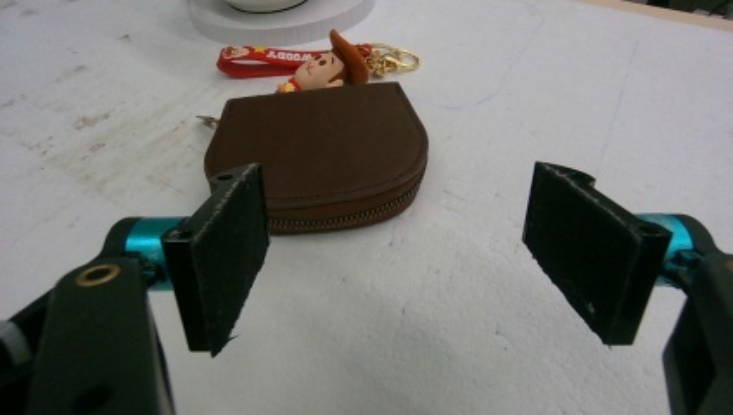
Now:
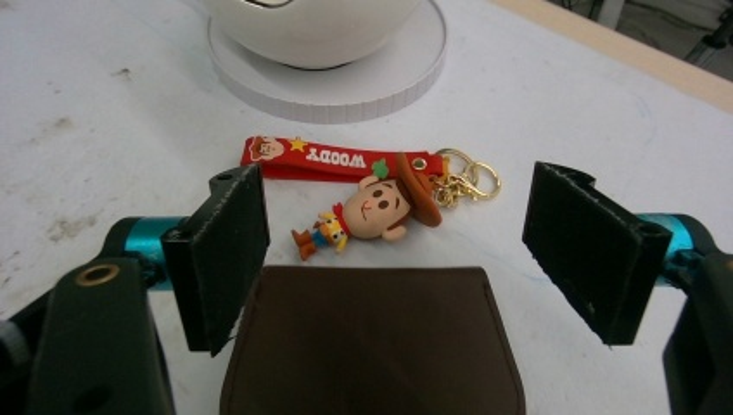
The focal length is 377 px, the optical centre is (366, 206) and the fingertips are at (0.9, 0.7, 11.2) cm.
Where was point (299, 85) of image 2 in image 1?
[262, 21]
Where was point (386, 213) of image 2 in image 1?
[325, 68]
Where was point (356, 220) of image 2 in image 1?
[304, 77]
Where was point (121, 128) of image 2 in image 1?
[125, 66]
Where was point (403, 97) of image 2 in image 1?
[341, 20]
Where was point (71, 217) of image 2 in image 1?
[90, 115]
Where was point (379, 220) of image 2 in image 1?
[320, 73]
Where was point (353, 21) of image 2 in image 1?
out of view
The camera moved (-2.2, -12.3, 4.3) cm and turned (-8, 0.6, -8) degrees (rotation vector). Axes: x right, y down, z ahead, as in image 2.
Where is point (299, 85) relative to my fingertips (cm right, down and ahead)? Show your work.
Same point in image 1: (262, 21)
Lens distortion: small
Corrected for the turn = (262, 21) rotated by (8, -0.6, 8) degrees = (282, -65)
Disparity in y = -65 - 85 = -150 px
Pixels from centre = -65 - 206 = -271 px
Depth = (focal length * move down - pixels from centre * move ahead) / disparity = (377 * (-12.3) - (-271) * 4.3) / (-150) = (-4637.1 - (-1165.3)) / (-150) = -3471.8 / (-150) = 23.1 cm
Right of the camera = (x - centre x) * depth / focal length = (299 - 366) * 23.1 / 377 = -4.1 cm
Down from the camera = (y - centre y) * depth / focal length = (85 - 206) * 23.1 / 377 = -7.4 cm
Offset = (right, down, depth) - fingertips = (-4.1, -7.4, 23.1) - (0.9, 0.7, 11.2) = (-5.0, -8.1, 11.9) cm
Between the fingers? no
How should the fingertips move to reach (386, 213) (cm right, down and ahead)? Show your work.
Same point in image 1: (325, 68)
Lens distortion: small
Corrected for the turn = (325, 68) rotated by (8, -0.6, 8) degrees = (343, 0)
Disparity in y = 0 - 213 = -213 px
Pixels from centre = 0 - 206 = -206 px
Depth = (focal length * move down - pixels from centre * move ahead) / disparity = (377 * (-12.3) - (-206) * 4.3) / (-213) = (-4637.1 - (-885.8)) / (-213) = -3751.3 / (-213) = 17.6 cm
Right of the camera = (x - centre x) * depth / focal length = (386 - 366) * 17.6 / 377 = 0.9 cm
Down from the camera = (y - centre y) * depth / focal length = (213 - 206) * 17.6 / 377 = 0.3 cm
Offset = (right, down, depth) - fingertips = (0.9, 0.3, 17.6) - (0.9, 0.7, 11.2) = (0.0, -0.4, 6.4) cm
Between the fingers? no
